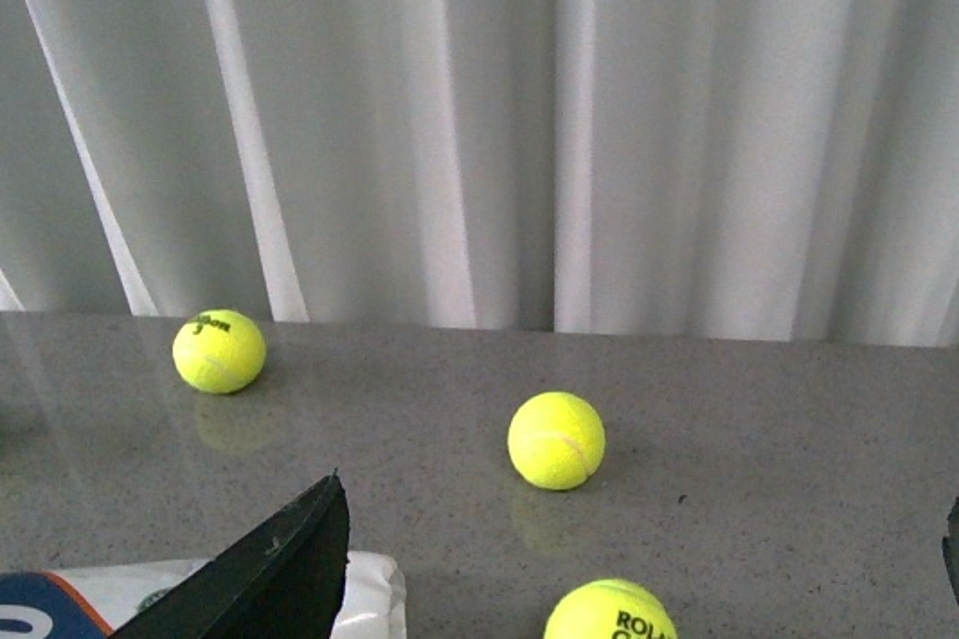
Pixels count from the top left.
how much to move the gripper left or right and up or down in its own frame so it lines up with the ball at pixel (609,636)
7mm right and 221mm down
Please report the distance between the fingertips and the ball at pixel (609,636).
266mm
